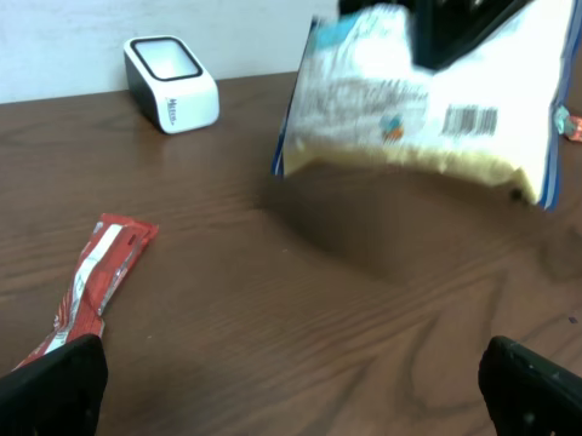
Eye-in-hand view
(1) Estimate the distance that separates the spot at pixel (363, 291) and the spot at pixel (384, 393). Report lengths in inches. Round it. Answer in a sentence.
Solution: The distance of the spot at pixel (363, 291) from the spot at pixel (384, 393) is about 4in.
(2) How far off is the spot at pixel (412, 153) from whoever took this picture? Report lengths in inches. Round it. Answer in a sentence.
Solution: From where the picture was taken, the spot at pixel (412, 153) is about 9in away.
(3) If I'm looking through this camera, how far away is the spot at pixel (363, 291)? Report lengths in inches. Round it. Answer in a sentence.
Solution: Measured from the camera, the spot at pixel (363, 291) is 14in away.
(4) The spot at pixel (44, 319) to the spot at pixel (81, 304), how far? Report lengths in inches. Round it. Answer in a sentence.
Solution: The direct distance between the spot at pixel (44, 319) and the spot at pixel (81, 304) works out to 1in.
